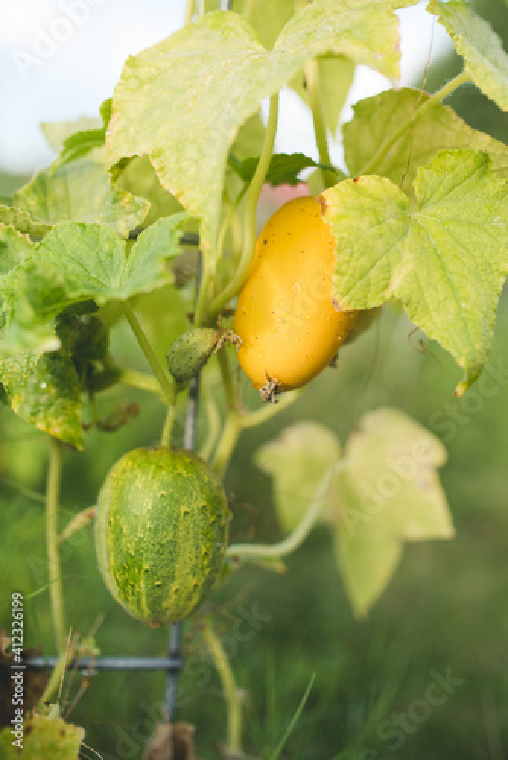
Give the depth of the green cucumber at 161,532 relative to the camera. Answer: 42.5cm
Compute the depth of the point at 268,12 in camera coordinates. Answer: 51.9cm
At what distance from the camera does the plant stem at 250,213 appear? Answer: 42.9cm
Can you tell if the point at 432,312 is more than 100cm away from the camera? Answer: nope
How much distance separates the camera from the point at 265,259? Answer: 43.2cm
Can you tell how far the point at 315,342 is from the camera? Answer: 42.0cm
